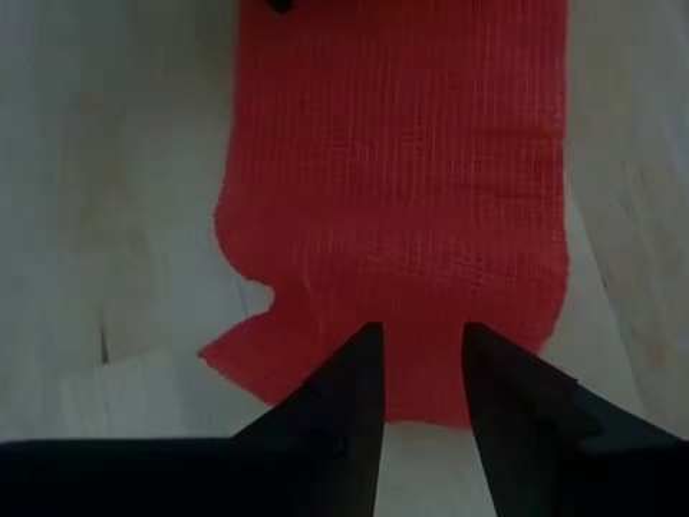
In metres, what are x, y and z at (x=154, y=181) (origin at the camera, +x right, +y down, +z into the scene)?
(-0.060, -0.025, 0.154)

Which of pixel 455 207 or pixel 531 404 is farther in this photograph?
pixel 455 207

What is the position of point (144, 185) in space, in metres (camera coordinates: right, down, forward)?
(-0.064, -0.023, 0.155)

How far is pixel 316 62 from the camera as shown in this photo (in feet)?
0.47

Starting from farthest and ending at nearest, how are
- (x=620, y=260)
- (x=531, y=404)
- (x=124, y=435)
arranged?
(x=124, y=435) > (x=620, y=260) > (x=531, y=404)

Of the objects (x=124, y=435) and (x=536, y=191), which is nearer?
(x=536, y=191)

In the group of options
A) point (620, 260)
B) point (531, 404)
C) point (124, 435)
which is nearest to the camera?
point (531, 404)

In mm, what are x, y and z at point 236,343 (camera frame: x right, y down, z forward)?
(-32, 26, 142)

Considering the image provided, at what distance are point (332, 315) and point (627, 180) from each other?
0.09 m

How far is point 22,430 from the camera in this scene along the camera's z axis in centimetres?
15.6

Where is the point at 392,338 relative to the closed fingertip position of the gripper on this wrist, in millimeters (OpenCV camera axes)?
(-6, 3, 23)

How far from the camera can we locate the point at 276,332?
0.457 ft

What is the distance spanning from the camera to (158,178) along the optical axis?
0.15 m

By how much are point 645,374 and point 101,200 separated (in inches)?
6.71

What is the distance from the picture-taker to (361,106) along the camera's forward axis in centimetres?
13.8

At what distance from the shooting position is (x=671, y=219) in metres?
0.12

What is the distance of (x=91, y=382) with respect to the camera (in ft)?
0.50

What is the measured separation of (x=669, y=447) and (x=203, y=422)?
129mm

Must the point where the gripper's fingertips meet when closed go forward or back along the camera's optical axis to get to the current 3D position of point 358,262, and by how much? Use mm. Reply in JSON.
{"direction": "forward", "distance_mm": 23}

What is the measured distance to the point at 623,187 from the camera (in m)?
0.12

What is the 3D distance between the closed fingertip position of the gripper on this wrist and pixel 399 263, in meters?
0.03

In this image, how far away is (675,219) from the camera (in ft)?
0.39

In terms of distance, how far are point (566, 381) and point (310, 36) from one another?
12.3cm

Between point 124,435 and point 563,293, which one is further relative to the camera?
point 124,435

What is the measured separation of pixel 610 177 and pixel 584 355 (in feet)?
0.16

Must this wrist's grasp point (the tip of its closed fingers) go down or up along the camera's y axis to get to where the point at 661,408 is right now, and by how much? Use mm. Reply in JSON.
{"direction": "down", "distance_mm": 20}

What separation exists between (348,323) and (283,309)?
0.066 ft
